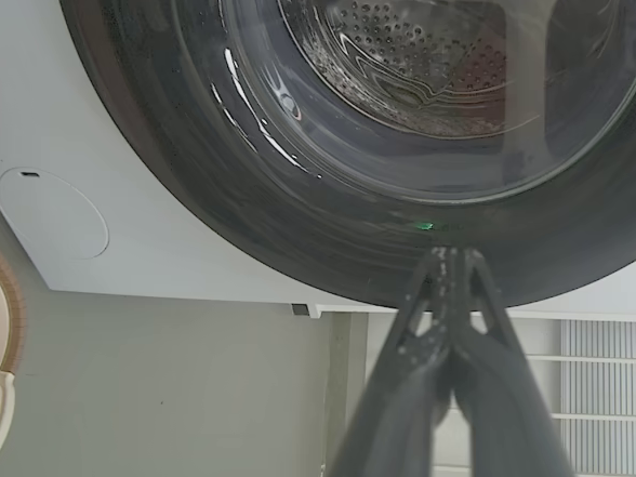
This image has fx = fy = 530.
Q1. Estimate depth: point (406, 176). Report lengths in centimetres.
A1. About 47.3 centimeters.

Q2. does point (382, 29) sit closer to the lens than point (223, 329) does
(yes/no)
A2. Yes.

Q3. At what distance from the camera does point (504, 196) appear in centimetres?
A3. About 43.2 centimeters.

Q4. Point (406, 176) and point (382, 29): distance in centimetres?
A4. About 12.5 centimeters.

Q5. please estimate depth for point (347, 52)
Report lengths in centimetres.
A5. About 45.3 centimeters.

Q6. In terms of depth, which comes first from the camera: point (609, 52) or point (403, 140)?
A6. Point (609, 52).

